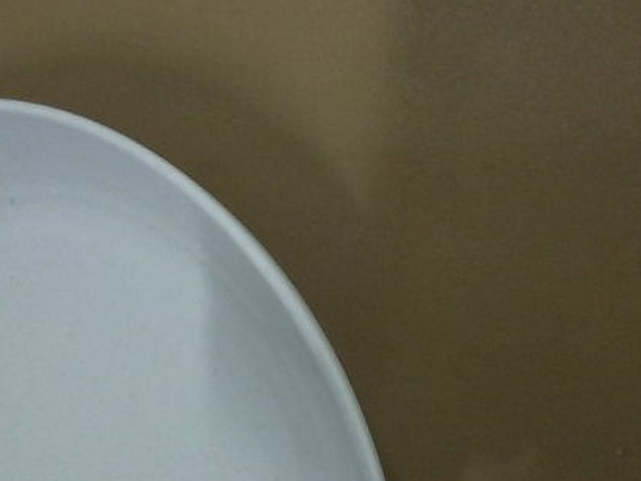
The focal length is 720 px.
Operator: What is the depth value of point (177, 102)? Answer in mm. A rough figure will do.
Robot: 203
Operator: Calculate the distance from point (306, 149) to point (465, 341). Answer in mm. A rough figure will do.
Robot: 66
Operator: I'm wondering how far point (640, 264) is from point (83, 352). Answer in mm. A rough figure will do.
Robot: 148
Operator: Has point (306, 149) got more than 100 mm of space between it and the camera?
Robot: Yes
